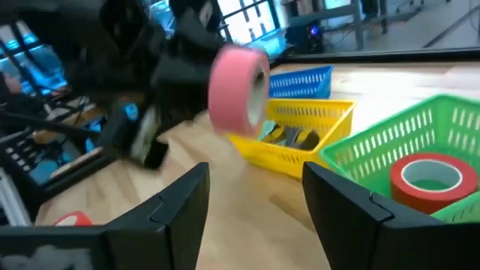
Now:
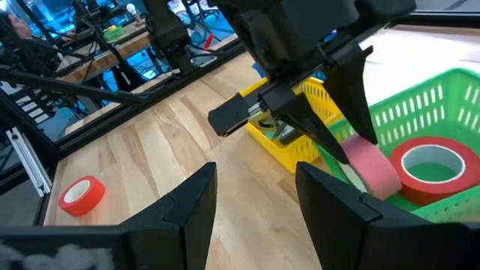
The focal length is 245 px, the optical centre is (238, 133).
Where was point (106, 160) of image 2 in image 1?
[94, 196]
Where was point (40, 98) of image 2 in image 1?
[22, 150]
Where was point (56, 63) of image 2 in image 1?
[43, 116]
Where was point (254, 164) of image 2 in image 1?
[244, 185]
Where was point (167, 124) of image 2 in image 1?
hidden
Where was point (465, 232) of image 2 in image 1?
on the gripper
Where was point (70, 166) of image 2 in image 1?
[55, 207]
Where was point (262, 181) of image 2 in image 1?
[253, 199]
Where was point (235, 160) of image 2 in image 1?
[226, 183]
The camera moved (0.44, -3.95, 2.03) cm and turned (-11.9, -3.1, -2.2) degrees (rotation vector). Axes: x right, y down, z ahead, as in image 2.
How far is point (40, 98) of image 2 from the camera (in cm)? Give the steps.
In image 1: (22, 150)
Lens distortion: small
Corrected for the turn = (22, 150) rotated by (11.9, 3.1, 2.2) degrees = (43, 91)
Parallax in y = 91 − 98 = -7 px, too small to triangulate
Depth ≈ 138.6 cm
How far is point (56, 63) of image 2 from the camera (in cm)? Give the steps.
In image 1: (43, 116)
Lens distortion: small
Corrected for the turn = (43, 116) rotated by (11.9, 3.1, 2.2) degrees = (59, 58)
Parallax in y = 58 − 63 = -5 px, too small to triangulate
Depth ≈ 161.4 cm
